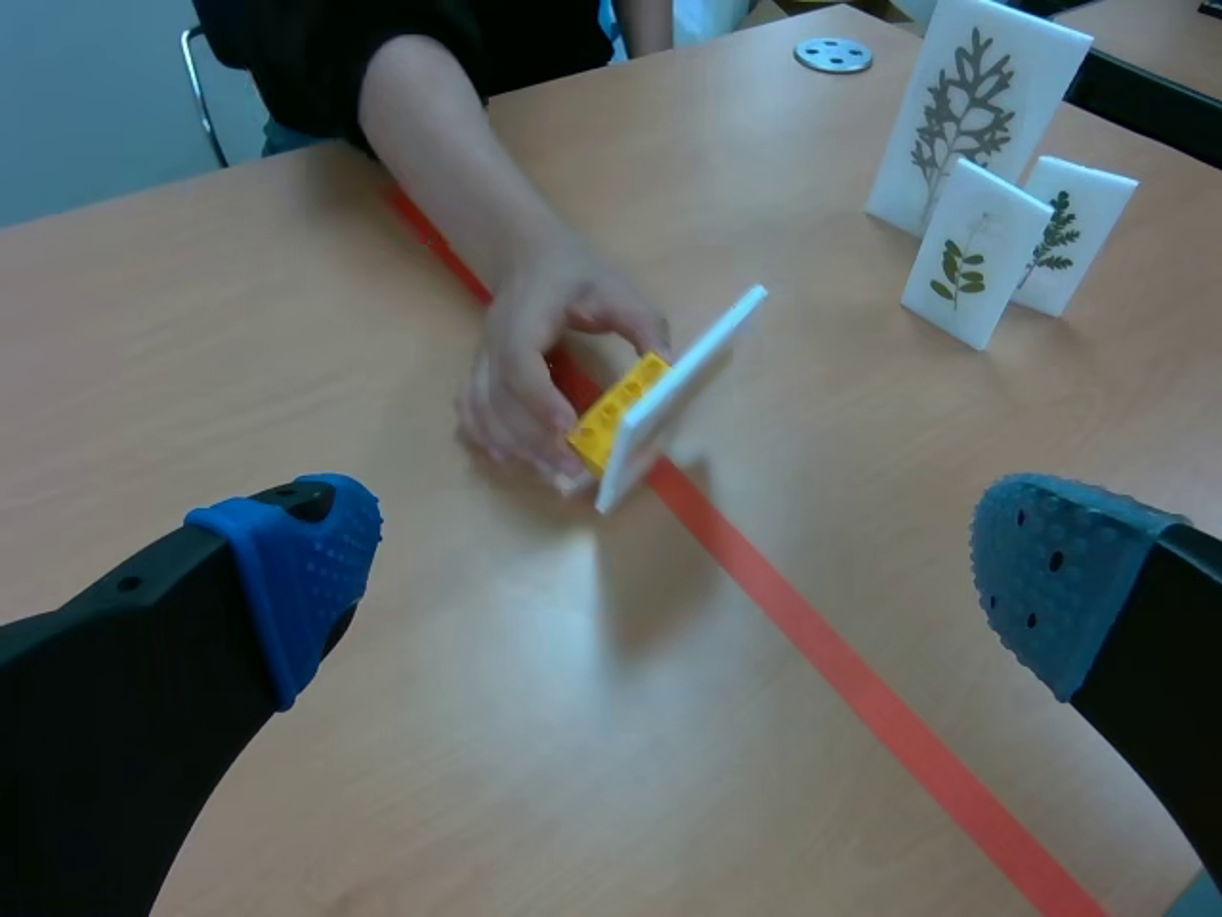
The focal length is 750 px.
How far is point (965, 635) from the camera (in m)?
0.340
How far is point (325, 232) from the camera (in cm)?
51.7
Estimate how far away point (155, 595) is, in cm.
7.4
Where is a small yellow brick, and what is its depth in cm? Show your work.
Pixel: (592, 438)
Edges: (582, 457), (662, 361)
Apparent size = sqrt((662 - 582)^2 + (457 - 361)^2) = 125 px
Physical size: about 6.3 cm
Depth = focal length * physical size / apparent size = 750 * 6.3 / 125 = 37.8 cm
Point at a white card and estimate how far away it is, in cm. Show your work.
Pixel: (986, 228)
Edges: (936, 324), (1006, 184)
Apparent size = sqrt((1006 - 936)^2 + (324 - 184)^2) = 157 px
Physical size: about 9.3 cm
Depth = focal length * physical size / apparent size = 750 * 9.3 / 157 = 44.4 cm
